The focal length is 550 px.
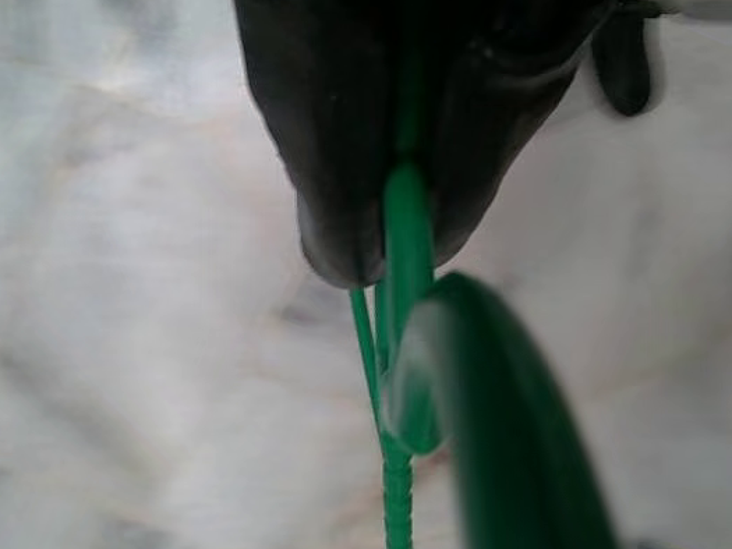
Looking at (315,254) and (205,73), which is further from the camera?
(205,73)

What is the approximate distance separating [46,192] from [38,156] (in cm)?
4.2

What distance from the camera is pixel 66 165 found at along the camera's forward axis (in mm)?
631

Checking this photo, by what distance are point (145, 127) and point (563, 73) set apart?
2.115 feet

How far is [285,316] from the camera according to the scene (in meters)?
0.66

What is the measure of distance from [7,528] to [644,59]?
3.219 feet

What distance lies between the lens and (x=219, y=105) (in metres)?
0.63

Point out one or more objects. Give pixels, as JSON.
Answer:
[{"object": "green hanger", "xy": [405, 358]}]

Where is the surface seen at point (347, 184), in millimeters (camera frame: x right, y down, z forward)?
(-2, -11, 69)

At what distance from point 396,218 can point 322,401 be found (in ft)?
2.07

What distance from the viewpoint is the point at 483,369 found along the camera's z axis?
5.5 centimetres

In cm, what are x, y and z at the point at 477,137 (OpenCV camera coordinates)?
(1.3, -1.6, 6.5)

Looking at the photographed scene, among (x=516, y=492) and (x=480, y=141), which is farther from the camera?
(x=480, y=141)

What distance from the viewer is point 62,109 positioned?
0.63 metres

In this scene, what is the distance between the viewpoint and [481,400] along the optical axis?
0.170 ft

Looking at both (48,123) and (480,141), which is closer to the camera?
(480,141)

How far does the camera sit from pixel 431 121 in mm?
64

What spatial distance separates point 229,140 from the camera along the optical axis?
63.5 centimetres
